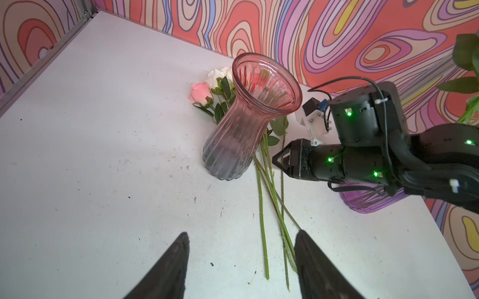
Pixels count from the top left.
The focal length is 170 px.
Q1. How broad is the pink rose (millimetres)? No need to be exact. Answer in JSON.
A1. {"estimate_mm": 50}

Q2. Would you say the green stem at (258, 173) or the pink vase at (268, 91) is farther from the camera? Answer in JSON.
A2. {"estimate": "green stem"}

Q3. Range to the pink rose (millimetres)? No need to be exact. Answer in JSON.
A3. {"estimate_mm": 402}

